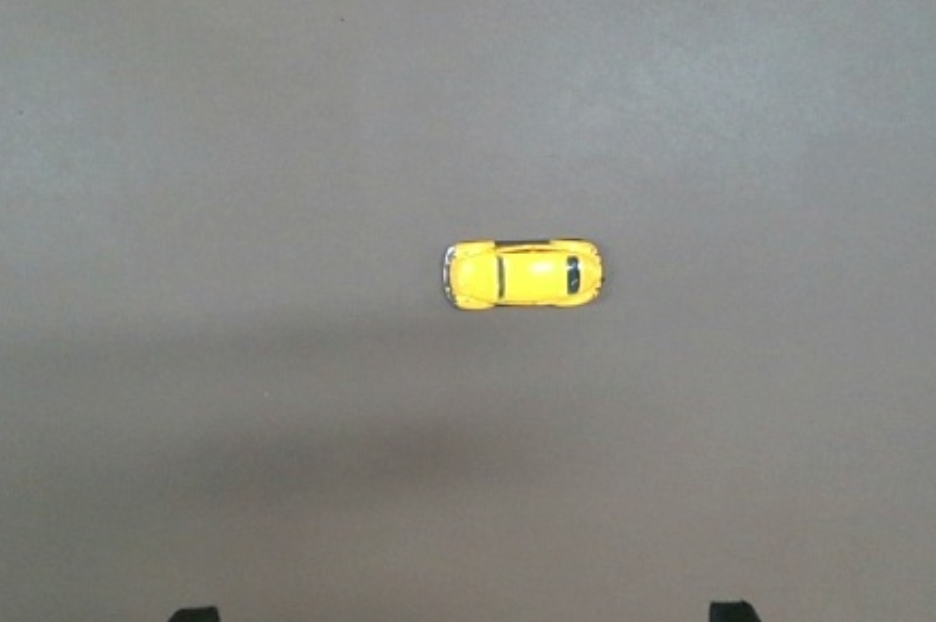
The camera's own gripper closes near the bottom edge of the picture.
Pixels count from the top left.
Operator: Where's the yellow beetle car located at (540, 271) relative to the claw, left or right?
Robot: Right
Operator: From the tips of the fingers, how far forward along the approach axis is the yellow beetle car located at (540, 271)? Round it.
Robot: 16 in
